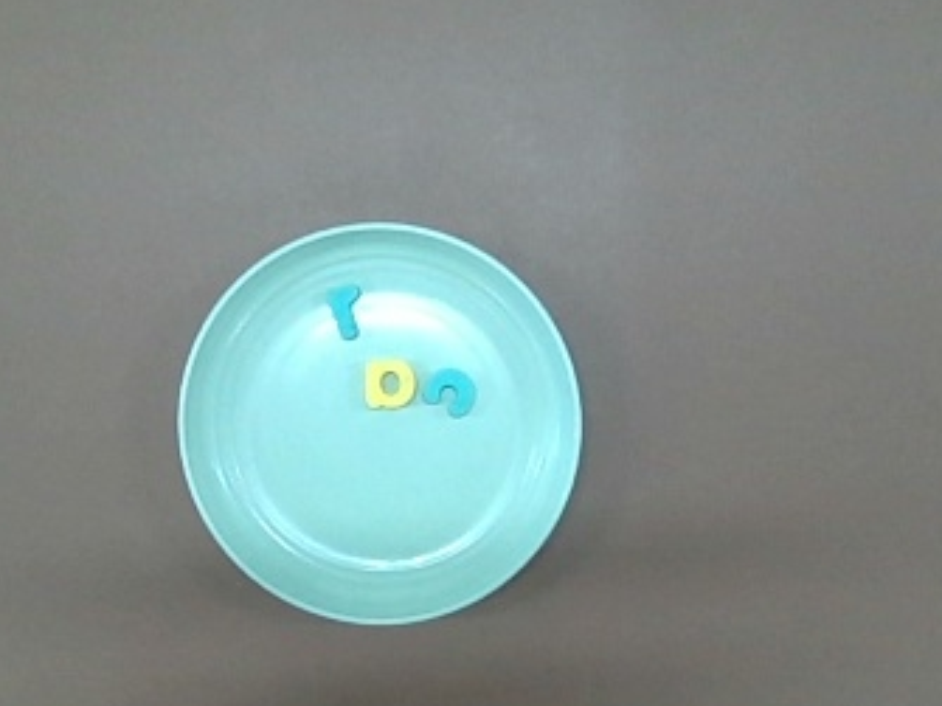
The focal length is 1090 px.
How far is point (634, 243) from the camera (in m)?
0.545
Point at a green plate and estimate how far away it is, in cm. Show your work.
Pixel: (364, 521)
Edge pixels: (178, 424), (583, 424)
Span in pixels = 583 - 178 = 405 px
Real span ≈ 20.0 cm
Distance = focal length · real span / span in pixels = 1090 · 20.0 / 405 = 53.8 cm
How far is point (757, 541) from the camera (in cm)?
56.5
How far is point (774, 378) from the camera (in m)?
0.552
